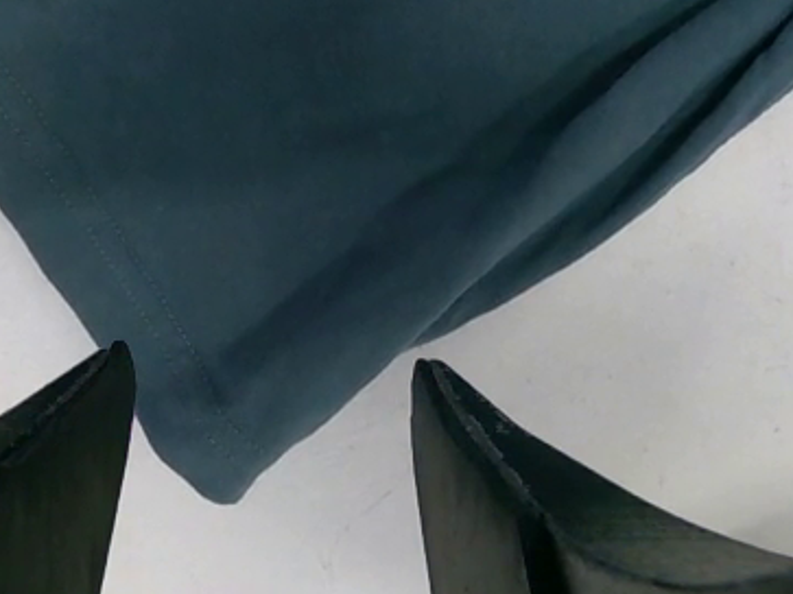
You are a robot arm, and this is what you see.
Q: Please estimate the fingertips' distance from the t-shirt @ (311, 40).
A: I'd put it at 0.08 m.
